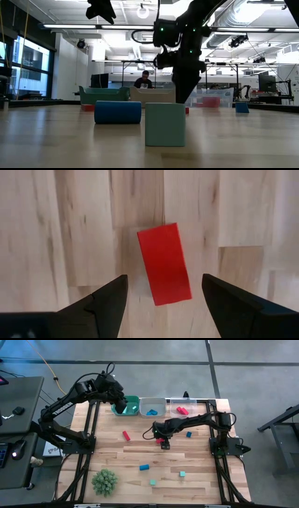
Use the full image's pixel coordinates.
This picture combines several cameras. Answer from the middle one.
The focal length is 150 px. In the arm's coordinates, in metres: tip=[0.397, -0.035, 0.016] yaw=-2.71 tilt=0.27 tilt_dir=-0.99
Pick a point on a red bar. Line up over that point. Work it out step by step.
Red bar: pixel (164, 264)
Spot straight below the gripper: (167, 278)
Gap right in the picture ≈ -0.002 m
Gap up in the picture ≈ 0.011 m
Picture right, in the arm's axes = (cos(yaw), sin(yaw)) = (cos(-2.71), sin(-2.71)) = (-0.908, -0.418)
Picture up, in the arm's axes = (-sin(yaw), cos(yaw)) = (0.418, -0.908)
Move = gap right × picture right + gap up × picture up = -0.002 × (-0.908, -0.418) + 0.011 × (0.418, -0.908) = (0.006, -0.009) m
Goal = tip + move = (0.397, -0.035) + (0.006, -0.009) = (0.403, -0.044) m
Length of the move = √(0.006² + (-0.009)²) = 0.011 m
Already lined up (within 0.02 m)? 0.011 < 0.02, so yes
